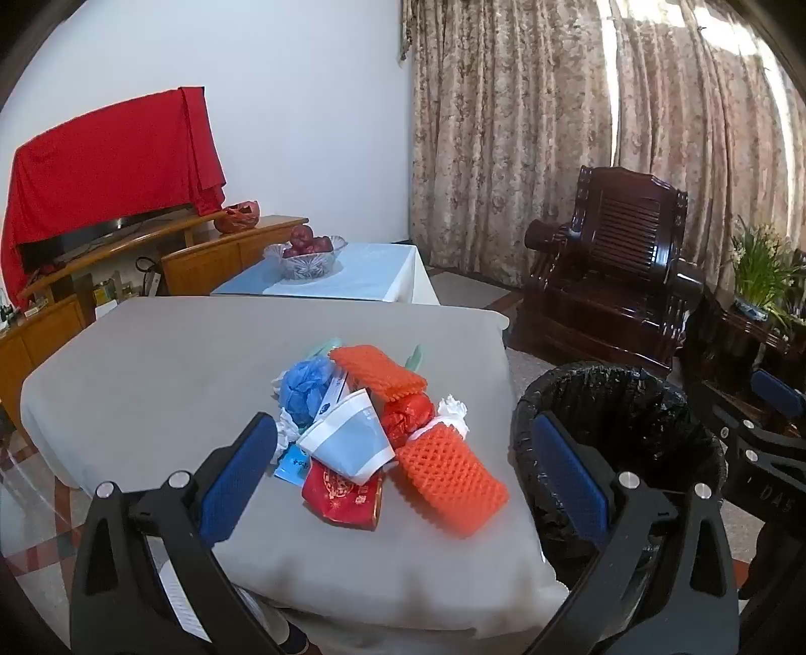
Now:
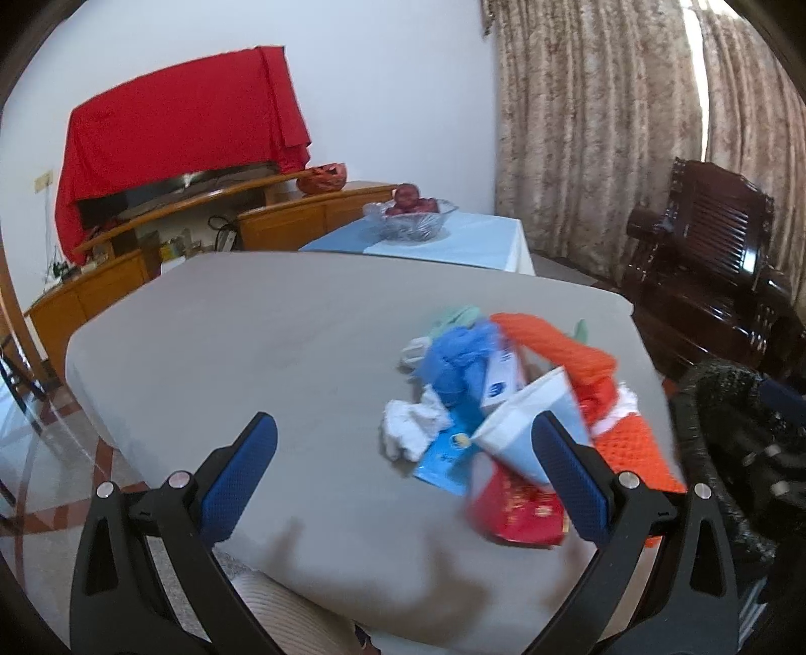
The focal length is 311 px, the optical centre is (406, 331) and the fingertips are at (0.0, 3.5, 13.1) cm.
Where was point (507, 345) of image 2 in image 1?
[339, 373]
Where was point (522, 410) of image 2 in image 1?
[328, 423]
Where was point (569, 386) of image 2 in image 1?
[369, 403]
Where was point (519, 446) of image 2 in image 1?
[327, 449]
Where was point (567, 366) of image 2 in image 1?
[372, 387]
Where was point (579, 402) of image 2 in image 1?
[381, 416]
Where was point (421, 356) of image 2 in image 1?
[280, 386]
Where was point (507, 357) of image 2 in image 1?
[339, 383]
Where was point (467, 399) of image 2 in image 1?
[309, 417]
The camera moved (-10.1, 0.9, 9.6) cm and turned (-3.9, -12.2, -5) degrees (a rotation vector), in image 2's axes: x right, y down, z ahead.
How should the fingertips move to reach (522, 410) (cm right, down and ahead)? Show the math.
Match in image 1: (328, 423)
Lens distortion: too large to triangulate
Estimated depth ≈ 20.3 cm
Right of the camera ≈ 8.2 cm
Down from the camera ≈ 5.6 cm
From the fingertips = (right, down, depth) - fingertips = (8.2, 5.6, 20.3) - (0.0, 3.5, 13.1) = (8.2, 2.1, 7.2) cm
Between the fingers? no
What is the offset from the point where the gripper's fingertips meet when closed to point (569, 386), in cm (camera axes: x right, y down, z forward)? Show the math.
Match in image 1: (369, 403)
Lens distortion: too large to triangulate
Estimated depth ≈ 21.4 cm
Right of the camera ≈ 12.7 cm
Down from the camera ≈ 4.3 cm
From the fingertips = (right, down, depth) - fingertips = (12.7, 4.3, 21.4) - (0.0, 3.5, 13.1) = (12.7, 0.8, 8.3) cm
Between the fingers? no
